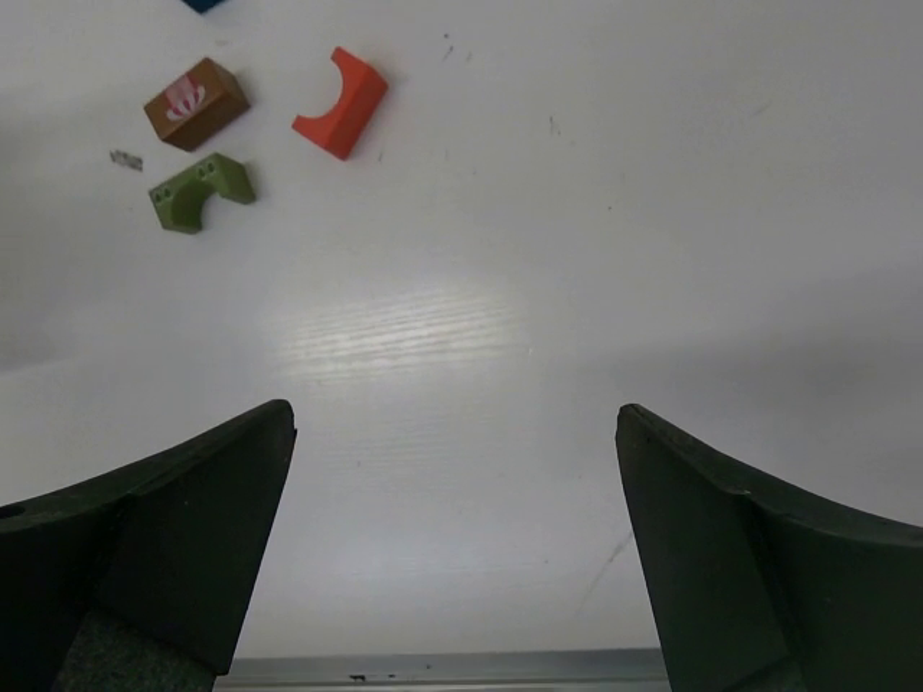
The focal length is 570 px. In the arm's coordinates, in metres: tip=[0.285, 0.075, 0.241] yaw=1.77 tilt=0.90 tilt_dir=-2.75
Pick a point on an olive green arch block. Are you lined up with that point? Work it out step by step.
Olive green arch block: at (178, 198)
Where the gripper would land if it went straight down: (551, 375)
Offset right in the image ≈ -0.251 m
Offset up in the image ≈ 0.120 m
Image right, in the arm's axes = (cos(yaw), sin(yaw)) = (cos(1.77), sin(1.77)) = (-0.198, 0.980)
Image up, in the arm's axes = (-sin(yaw), cos(yaw)) = (-0.980, -0.198)
Move = offset right × image right + offset up × image up = -0.251 × (-0.198, 0.980) + 0.120 × (-0.980, -0.198) = (-0.068, -0.270) m
Goal = tip + move = (0.285, 0.075) + (-0.068, -0.270) = (0.217, -0.195) m
Length of the move = √((-0.068)² + (-0.270)²) = 0.278 m
Lined up (within 0.02 m)? 0.278 ≥ 0.02, so no
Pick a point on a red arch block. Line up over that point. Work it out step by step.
Red arch block: at (335, 130)
Where the gripper would land if it went straight down: (551, 375)
Offset right in the image ≈ -0.132 m
Offset up in the image ≈ 0.156 m
Image right, in the arm's axes = (cos(yaw), sin(yaw)) = (cos(1.77), sin(1.77)) = (-0.198, 0.980)
Image up, in the arm's axes = (-sin(yaw), cos(yaw)) = (-0.980, -0.198)
Move = offset right × image right + offset up × image up = -0.132 × (-0.198, 0.980) + 0.156 × (-0.980, -0.198) = (-0.127, -0.160) m
Goal = tip + move = (0.285, 0.075) + (-0.127, -0.160) = (0.158, -0.085) m
Length of the move = √((-0.127)² + (-0.160)²) = 0.204 m
Lined up before the move (within 0.02 m)? 0.204 ≥ 0.02, so no
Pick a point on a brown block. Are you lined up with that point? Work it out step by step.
Brown block: at (204, 100)
Where the gripper would land if it went straight down: (551, 375)
Offset right in the image ≈ -0.226 m
Offset up in the image ≈ 0.183 m
Image right, in the arm's axes = (cos(yaw), sin(yaw)) = (cos(1.77), sin(1.77)) = (-0.198, 0.980)
Image up, in the arm's axes = (-sin(yaw), cos(yaw)) = (-0.980, -0.198)
Move = offset right × image right + offset up × image up = -0.226 × (-0.198, 0.980) + 0.183 × (-0.980, -0.198) = (-0.135, -0.258) m
Goal = tip + move = (0.285, 0.075) + (-0.135, -0.258) = (0.150, -0.183) m
Length of the move = √((-0.135)² + (-0.258)²) = 0.291 m
Lined up (within 0.02 m)? 0.291 ≥ 0.02, so no
